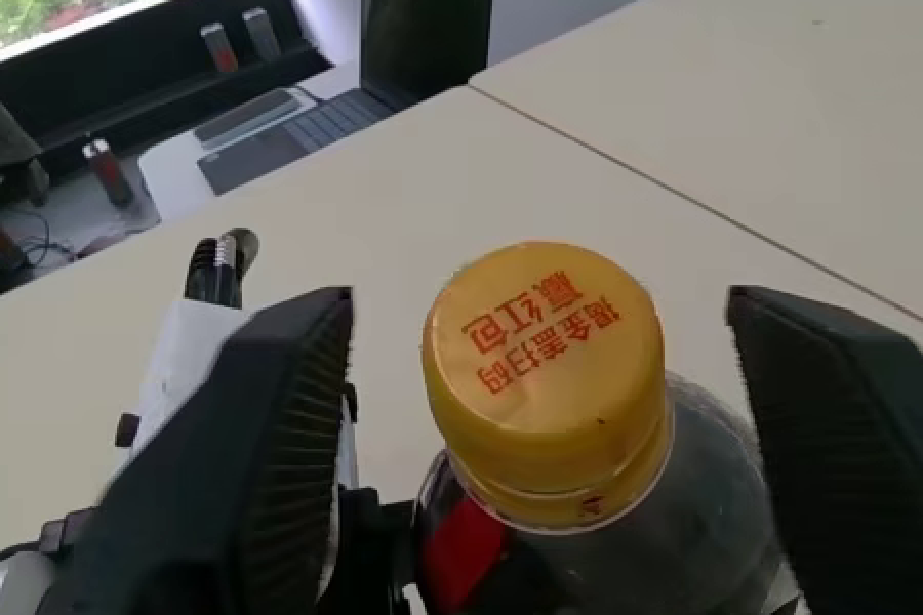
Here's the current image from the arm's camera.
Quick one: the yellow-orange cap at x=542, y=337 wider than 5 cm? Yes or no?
No.
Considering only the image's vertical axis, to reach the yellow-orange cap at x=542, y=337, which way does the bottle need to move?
Up.
